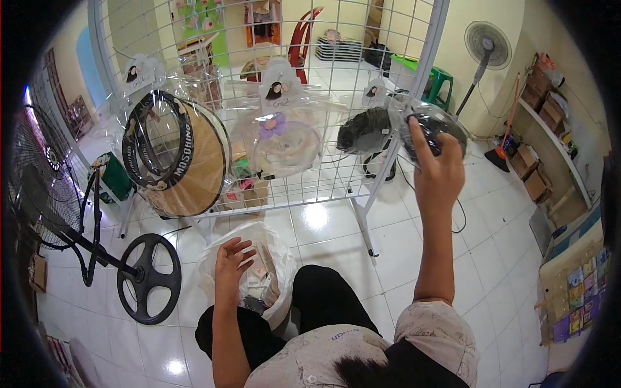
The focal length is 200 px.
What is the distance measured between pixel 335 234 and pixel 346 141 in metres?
0.54

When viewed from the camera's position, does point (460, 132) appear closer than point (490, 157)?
Yes

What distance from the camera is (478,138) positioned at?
4.774ft

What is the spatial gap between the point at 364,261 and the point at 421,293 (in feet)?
1.60

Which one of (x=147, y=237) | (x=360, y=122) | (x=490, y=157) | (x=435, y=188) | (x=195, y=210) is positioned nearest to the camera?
(x=435, y=188)

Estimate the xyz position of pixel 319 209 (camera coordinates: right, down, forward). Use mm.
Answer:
(34, 39, 947)

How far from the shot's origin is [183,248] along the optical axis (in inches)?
30.73

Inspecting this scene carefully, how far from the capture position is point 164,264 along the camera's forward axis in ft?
2.33

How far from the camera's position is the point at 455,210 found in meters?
0.94

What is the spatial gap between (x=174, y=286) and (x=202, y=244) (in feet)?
0.80

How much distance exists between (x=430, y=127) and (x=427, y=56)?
0.24 m

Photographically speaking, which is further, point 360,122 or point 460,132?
point 360,122

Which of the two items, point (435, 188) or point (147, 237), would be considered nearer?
point (435, 188)

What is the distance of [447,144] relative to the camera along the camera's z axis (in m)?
0.21

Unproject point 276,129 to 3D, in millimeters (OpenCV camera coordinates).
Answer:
(-53, -108, 287)

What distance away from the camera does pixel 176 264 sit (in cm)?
72.6

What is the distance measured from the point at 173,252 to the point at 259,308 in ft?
1.71

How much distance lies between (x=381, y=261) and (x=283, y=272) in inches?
17.71

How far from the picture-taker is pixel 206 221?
847mm

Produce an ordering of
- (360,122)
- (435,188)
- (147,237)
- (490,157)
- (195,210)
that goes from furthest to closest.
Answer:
(490,157) > (147,237) > (360,122) > (195,210) > (435,188)

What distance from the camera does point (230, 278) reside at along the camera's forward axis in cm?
32.3

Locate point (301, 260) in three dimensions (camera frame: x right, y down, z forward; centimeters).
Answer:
(-4.1, 24.8, 80.5)

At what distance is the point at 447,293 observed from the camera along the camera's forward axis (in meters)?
0.29
